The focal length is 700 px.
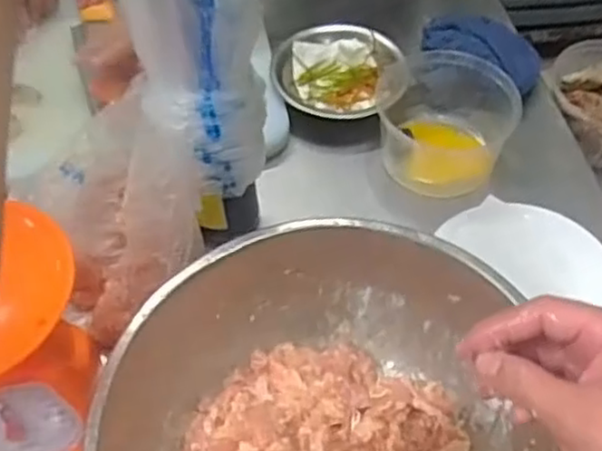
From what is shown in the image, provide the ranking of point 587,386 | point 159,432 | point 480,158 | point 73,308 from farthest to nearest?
point 480,158 > point 73,308 > point 159,432 > point 587,386

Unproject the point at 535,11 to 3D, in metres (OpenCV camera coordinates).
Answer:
(0.626, -0.572, 1.869)

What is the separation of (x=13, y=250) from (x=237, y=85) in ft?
0.675

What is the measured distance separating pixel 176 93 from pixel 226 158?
0.073 meters

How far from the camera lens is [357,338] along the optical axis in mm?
622

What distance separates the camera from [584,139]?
80.9cm

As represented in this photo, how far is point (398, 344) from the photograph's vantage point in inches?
24.25

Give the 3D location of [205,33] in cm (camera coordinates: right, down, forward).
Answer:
(-6.9, -13.8, 51.7)

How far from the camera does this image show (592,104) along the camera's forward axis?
0.802 metres

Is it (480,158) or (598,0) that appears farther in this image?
(598,0)

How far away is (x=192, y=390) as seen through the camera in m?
0.574

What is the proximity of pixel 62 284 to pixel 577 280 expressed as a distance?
46.2cm

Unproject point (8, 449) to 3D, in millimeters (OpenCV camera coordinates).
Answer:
(-223, 172, 543)

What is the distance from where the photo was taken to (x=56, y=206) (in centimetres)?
63.4

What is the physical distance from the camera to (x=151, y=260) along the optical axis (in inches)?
23.48

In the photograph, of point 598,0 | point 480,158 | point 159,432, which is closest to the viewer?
point 159,432

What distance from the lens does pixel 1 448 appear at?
1.780 feet

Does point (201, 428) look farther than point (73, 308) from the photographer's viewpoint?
No

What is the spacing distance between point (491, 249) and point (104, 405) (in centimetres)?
39.3

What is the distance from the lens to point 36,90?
80.0 centimetres

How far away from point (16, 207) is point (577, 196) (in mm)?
539

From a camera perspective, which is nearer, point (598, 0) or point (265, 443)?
point (265, 443)

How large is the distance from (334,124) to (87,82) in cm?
28.0
